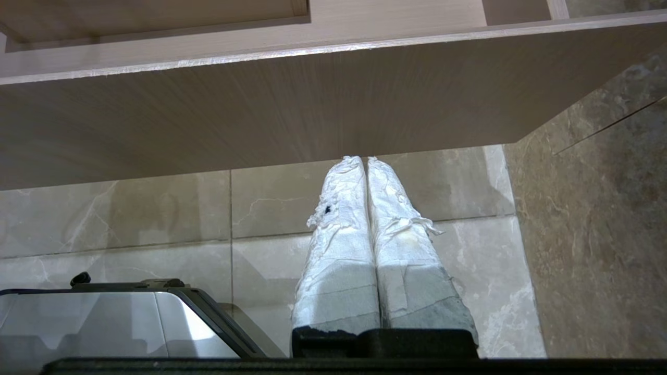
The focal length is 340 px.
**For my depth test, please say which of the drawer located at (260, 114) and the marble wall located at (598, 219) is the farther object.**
the marble wall

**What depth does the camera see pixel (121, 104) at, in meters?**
0.292 m

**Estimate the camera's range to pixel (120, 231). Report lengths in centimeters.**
66.7 cm

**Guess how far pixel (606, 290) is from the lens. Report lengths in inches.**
18.2 in

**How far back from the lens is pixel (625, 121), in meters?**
0.410 m

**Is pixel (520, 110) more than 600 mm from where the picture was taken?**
nope

